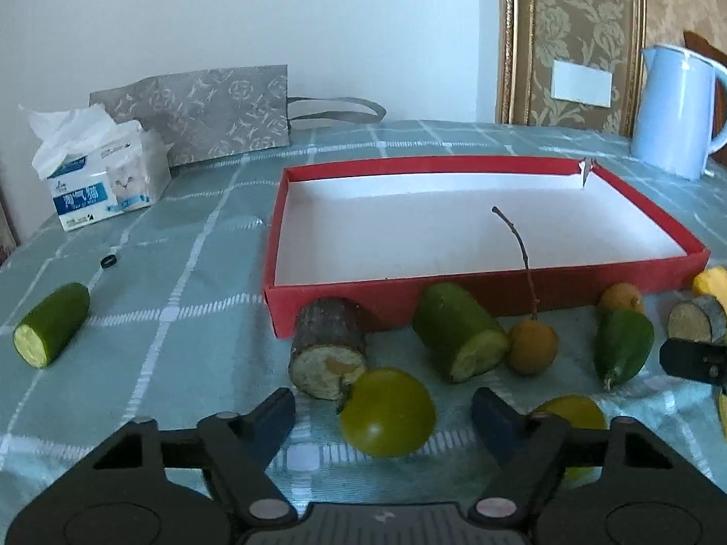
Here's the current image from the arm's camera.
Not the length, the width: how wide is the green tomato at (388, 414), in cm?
I'd estimate 3.3 cm.
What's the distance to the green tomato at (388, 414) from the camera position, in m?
0.132 m from the camera.
